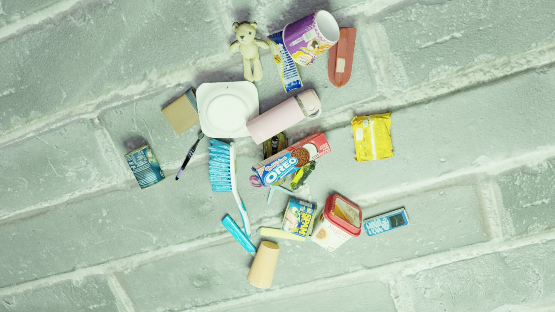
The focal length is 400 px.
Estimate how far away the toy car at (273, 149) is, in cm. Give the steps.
Edge pixels: (276, 134), (276, 185)
Actual span parallel to the image plane: about 14.0 cm
Span in pixels = 185 - 134 = 51 px
Depth = focal length * actual span / span in pixels = 400 * 14.0 / 51 = 109.8 cm
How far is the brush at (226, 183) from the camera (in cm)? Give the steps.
Edge pixels: (229, 143), (248, 237)
Actual span parallel to the image plane: about 27.6 cm
Span in pixels = sqrt((248 - 229)^2 + (237 - 143)^2) = 96 px
Depth = focal length * actual span / span in pixels = 400 * 27.6 / 96 = 115.0 cm
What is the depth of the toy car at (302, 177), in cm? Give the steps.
Edge pixels: (313, 161), (291, 190)
Actual span parallel to the image plane: about 10.1 cm
Span in pixels = sqrt((313 - 291)^2 + (190 - 161)^2) = 36 px
Depth = focal length * actual span / span in pixels = 400 * 10.1 / 36 = 112.2 cm
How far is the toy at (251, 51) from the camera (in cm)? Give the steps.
Edge pixels: (233, 23), (262, 78)
Actual span parallel to the image plane: about 15.7 cm
Span in pixels = sqrt((262 - 233)^2 + (78 - 23)^2) = 62 px
Depth = focal length * actual span / span in pixels = 400 * 15.7 / 62 = 101.3 cm
